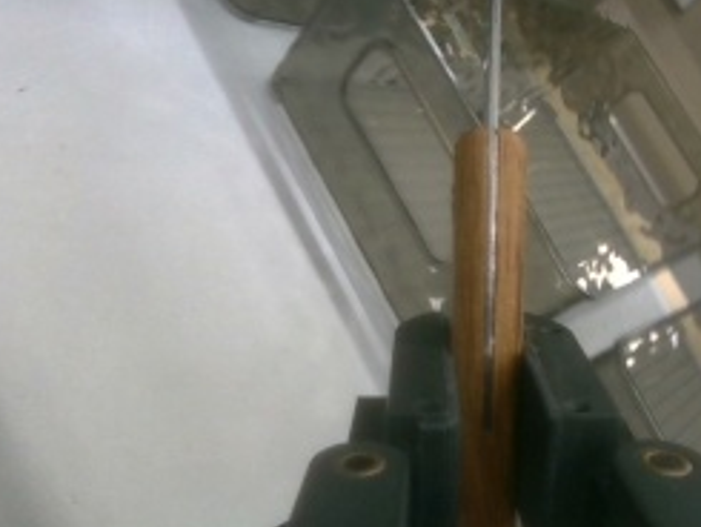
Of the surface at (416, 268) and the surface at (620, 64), the surface at (416, 268) is lower.
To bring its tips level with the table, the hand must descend 4 inches.
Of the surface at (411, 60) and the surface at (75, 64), the surface at (75, 64) is lower.
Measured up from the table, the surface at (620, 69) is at 2 inches.
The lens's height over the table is 7 inches.
